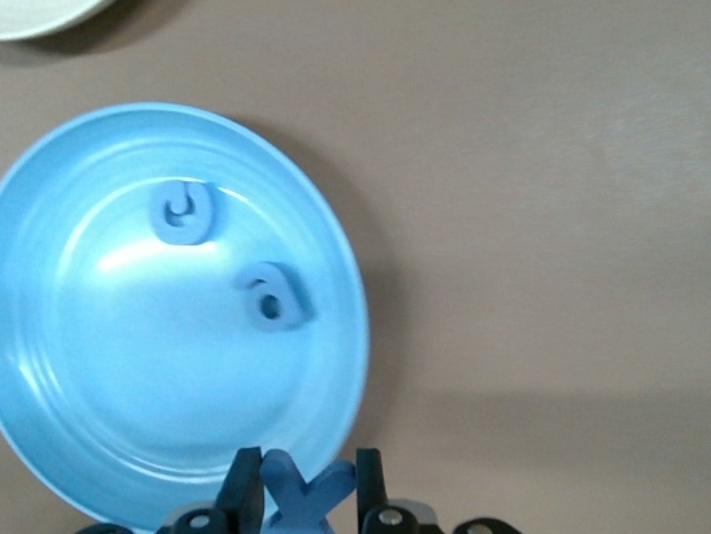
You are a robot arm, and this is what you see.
Q: Point [90, 399]: more than 50cm from the lens or not? Yes or no?
A: No
Q: how far is point [90, 399] from point [48, 294] in real life
A rough figure will do. Use a full sentence.
A: Between point [48, 294] and point [90, 399], the distance is 6cm.
Q: Give me the range from the camera to point [156, 71]. A rough figure will do. Use a full sentence.
A: In camera coordinates, point [156, 71] has a depth of 25cm.
Q: camera to point [112, 350] distance pls
A rough figure will do. Use a full sentence.
A: As far as I can tell, point [112, 350] is 26cm from the camera.
Q: Which is further off, point [495, 270] or point [48, 294]? Use a full sentence.
A: Between point [495, 270] and point [48, 294], the more distant from the lens is point [48, 294].
Q: Distance of point [42, 3] from the lens? A rough figure will do. Use a full sentence.
A: Point [42, 3] is at a depth of 25cm.
